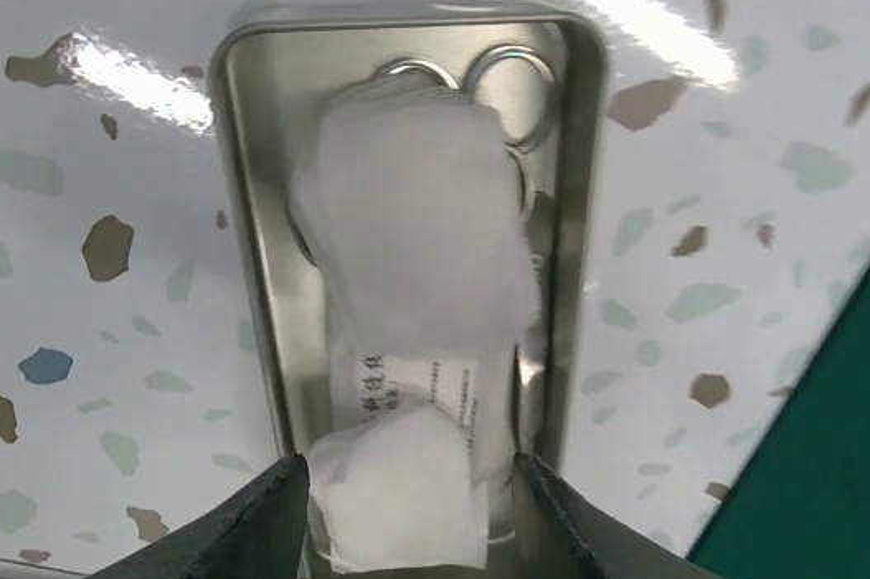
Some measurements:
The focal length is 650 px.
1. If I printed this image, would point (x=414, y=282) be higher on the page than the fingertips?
Yes
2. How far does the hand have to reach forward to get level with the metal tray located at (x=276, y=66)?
3.1 inches
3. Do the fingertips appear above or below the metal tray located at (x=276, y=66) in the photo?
Below
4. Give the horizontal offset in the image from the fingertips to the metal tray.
Left 1.3 inches
